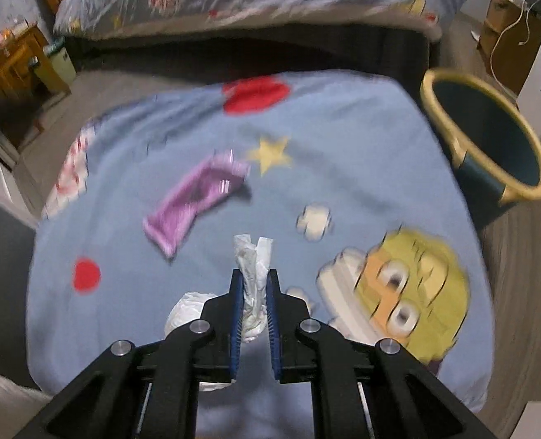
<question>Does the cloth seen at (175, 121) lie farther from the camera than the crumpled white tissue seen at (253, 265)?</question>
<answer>yes</answer>
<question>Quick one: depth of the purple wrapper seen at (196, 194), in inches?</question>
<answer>9.1 in</answer>
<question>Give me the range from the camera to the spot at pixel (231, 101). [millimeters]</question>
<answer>295 mm</answer>
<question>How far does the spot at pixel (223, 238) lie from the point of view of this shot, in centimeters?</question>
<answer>22.5 cm</answer>
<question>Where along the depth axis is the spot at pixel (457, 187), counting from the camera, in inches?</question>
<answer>9.0 in</answer>
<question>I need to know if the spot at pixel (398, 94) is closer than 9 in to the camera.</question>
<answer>no</answer>
